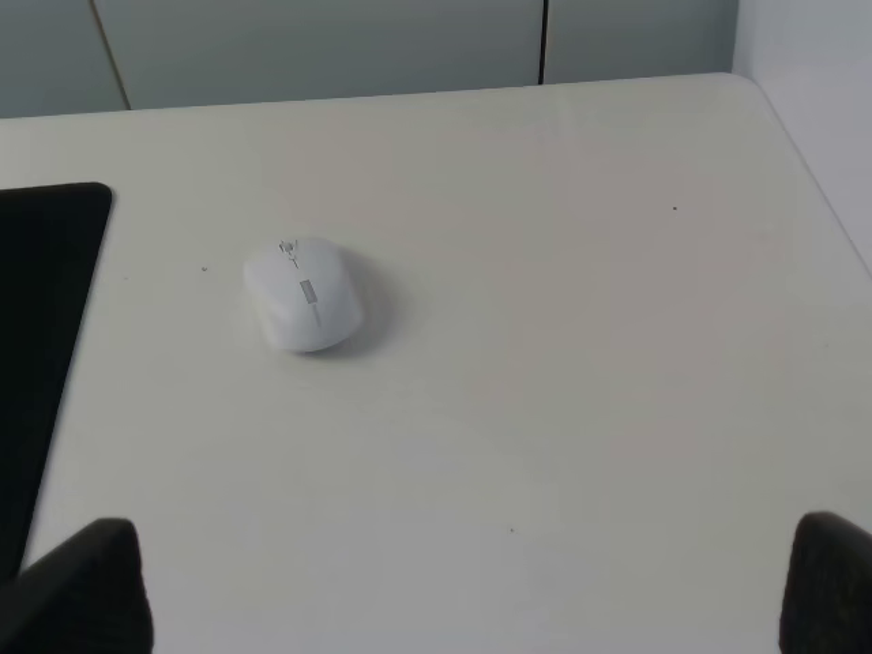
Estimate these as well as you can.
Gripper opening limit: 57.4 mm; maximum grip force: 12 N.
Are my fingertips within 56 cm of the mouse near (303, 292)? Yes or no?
Yes

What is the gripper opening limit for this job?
57.4 mm

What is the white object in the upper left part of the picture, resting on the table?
a computer mouse

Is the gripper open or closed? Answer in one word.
Open

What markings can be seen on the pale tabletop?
The plain tabletop has a few tiny dark specks on it.

